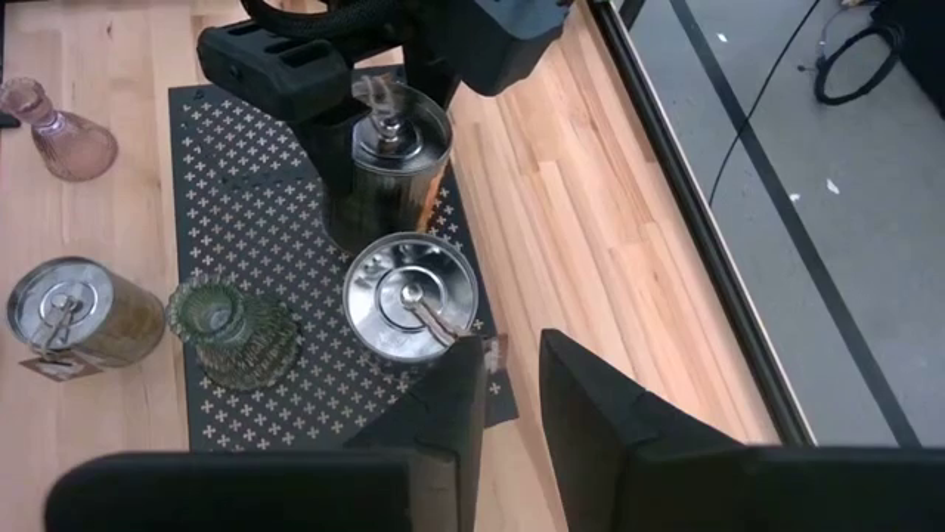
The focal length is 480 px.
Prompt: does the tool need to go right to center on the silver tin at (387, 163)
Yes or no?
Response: No.

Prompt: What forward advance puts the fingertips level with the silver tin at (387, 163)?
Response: 17.7 centimetres.

